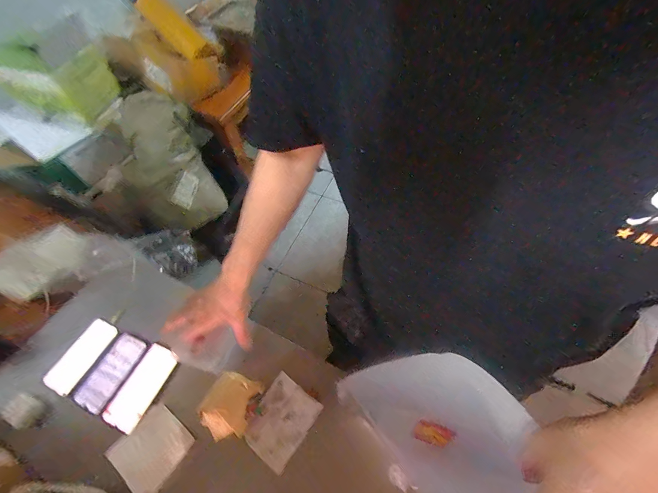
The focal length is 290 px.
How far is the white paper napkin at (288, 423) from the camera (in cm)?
56.1
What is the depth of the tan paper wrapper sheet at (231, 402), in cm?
55.9
